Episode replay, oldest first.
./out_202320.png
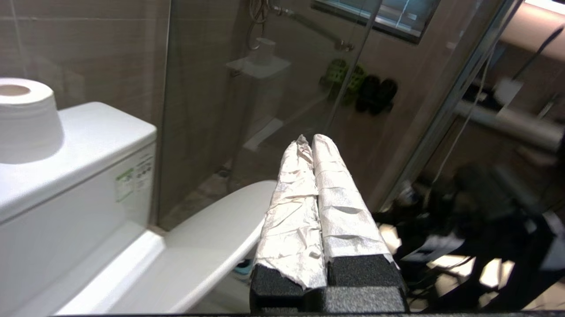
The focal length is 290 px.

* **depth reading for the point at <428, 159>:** 127.7 centimetres
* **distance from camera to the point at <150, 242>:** 68.1 centimetres
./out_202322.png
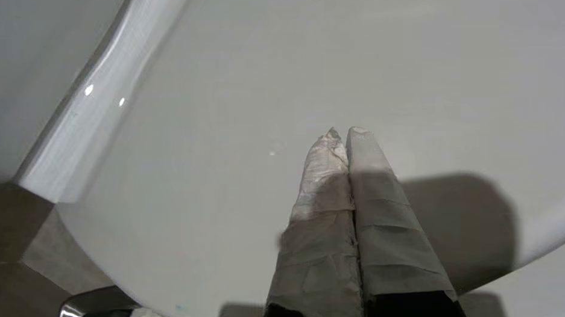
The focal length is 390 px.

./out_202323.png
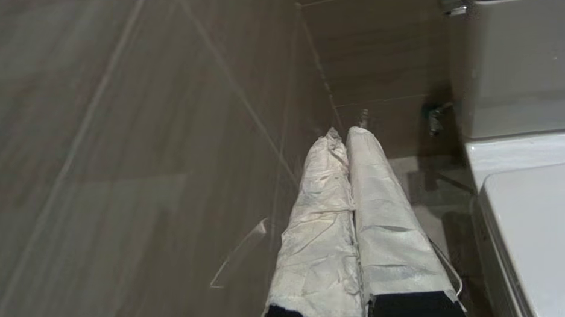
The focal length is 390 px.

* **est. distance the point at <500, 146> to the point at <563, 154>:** 8.8 centimetres
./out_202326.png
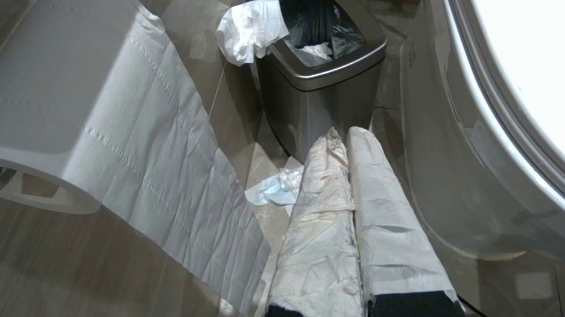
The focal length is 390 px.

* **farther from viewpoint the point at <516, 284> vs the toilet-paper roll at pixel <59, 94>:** The point at <516, 284>
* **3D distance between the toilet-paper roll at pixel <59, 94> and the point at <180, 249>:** 13.0 centimetres
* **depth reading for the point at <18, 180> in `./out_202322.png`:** 44.6 centimetres
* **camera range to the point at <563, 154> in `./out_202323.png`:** 56.9 centimetres
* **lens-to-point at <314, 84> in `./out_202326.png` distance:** 58.1 centimetres
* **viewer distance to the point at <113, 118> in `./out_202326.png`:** 17.3 centimetres
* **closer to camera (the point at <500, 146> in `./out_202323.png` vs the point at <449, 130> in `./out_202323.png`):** The point at <500, 146> in `./out_202323.png`
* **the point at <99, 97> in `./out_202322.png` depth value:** 46.4 centimetres
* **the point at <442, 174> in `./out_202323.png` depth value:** 111.1 centimetres
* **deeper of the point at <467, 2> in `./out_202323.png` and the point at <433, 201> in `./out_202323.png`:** The point at <433, 201> in `./out_202323.png`
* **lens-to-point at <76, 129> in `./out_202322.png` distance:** 46.0 centimetres
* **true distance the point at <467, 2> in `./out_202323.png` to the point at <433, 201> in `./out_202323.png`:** 73.9 centimetres
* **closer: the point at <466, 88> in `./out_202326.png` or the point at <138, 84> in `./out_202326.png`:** The point at <138, 84> in `./out_202326.png`
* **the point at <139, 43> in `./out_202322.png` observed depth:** 46.9 centimetres
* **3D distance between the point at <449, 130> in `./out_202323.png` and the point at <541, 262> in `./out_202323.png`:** 54.6 centimetres
